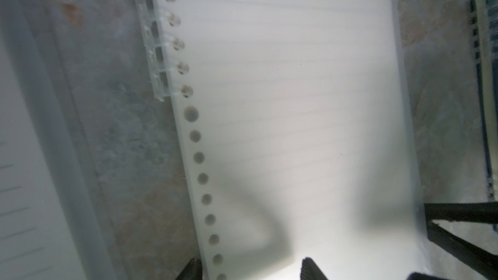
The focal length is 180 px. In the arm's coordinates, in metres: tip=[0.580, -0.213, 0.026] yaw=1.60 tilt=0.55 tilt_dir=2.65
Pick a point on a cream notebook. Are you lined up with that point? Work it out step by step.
Cream notebook: at (282, 70)
Spot straight below the gripper: (245, 254)
Gap right in the picture ≈ 0.020 m
Gap up in the picture ≈ 0.097 m
Picture right, in the arm's axes = (cos(yaw), sin(yaw)) = (cos(1.60), sin(1.60)) = (-0.029, 1.000)
Picture up, in the arm's axes = (-sin(yaw), cos(yaw)) = (-1.000, -0.029)
Move = gap right * picture right + gap up * picture up = 0.020 * (-0.029, 1.000) + 0.097 * (-1.000, -0.029) = (-0.098, 0.017) m
Target = tip + move = (0.580, -0.213) + (-0.098, 0.017) = (0.482, -0.196) m
Distance to move = sqrt((-0.098)^2 + 0.017^2) = 0.099 m
Lined up (within 0.02 m)? 0.099 >= 0.02, so no
